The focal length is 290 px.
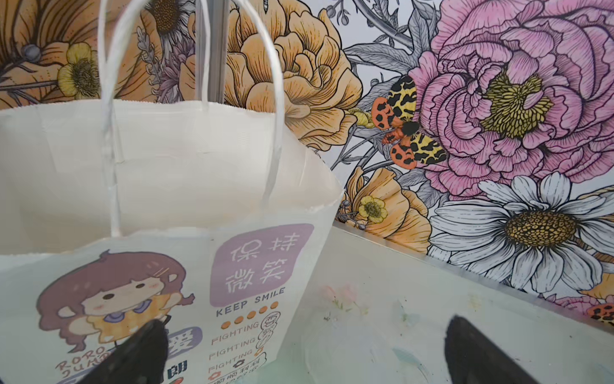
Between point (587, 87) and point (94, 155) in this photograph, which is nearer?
point (94, 155)

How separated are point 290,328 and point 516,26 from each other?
0.497 m

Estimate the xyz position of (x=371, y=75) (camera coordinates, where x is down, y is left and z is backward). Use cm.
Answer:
(-17.7, -10.5, -45.4)

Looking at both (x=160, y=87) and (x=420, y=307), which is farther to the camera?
(x=420, y=307)

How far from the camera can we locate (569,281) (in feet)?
1.816

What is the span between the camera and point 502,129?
444mm

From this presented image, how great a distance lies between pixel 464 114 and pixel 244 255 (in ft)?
1.355

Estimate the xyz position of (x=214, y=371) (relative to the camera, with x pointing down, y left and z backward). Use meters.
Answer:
(0.162, 0.090, -0.288)

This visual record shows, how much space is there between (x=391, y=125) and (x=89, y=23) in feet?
1.388

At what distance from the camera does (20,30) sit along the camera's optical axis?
229mm

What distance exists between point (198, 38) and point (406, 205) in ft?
1.524

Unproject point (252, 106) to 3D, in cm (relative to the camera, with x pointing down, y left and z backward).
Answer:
(-15.4, 10.4, -54.0)

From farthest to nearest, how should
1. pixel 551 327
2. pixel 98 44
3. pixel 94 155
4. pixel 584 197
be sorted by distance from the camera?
pixel 551 327
pixel 584 197
pixel 98 44
pixel 94 155

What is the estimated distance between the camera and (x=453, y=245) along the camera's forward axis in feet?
1.903

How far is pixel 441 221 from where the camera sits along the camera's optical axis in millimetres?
558

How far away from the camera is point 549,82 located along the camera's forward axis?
39.6 cm

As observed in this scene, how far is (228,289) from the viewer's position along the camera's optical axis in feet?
0.741

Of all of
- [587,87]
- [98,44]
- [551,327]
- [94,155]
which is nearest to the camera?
[94,155]

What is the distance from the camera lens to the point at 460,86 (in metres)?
0.429

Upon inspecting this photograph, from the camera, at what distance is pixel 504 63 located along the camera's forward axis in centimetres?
39.9

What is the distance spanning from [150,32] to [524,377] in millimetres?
451

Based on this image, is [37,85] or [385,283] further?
[385,283]

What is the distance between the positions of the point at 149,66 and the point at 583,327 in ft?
2.739
